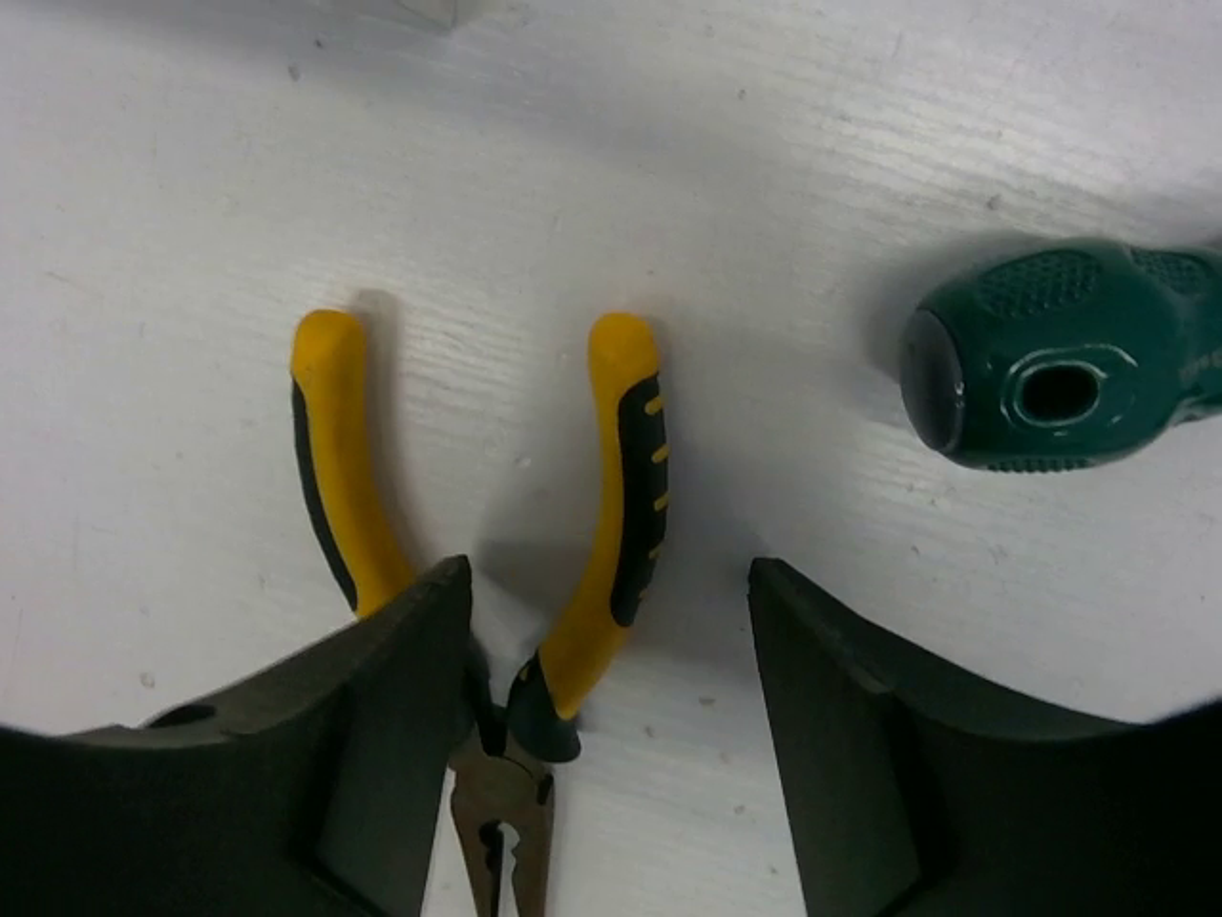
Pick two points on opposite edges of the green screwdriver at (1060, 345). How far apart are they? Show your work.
Physical size ≈ 3.2 cm
Endpoints: (1060, 243), (1060, 470)
Apparent size = 470 - 243 = 227 px
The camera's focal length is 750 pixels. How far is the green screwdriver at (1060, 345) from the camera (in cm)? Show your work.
Distance = focal length · physical size / apparent size = 750 · 3.2 / 227 = 10.6 cm
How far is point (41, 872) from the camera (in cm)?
4.3
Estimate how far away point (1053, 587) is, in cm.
14.3
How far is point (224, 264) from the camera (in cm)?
14.0
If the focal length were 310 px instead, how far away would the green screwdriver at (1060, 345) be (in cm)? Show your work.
Distance = focal length · physical size / apparent size = 310 · 3.2 / 227 = 4.4 cm
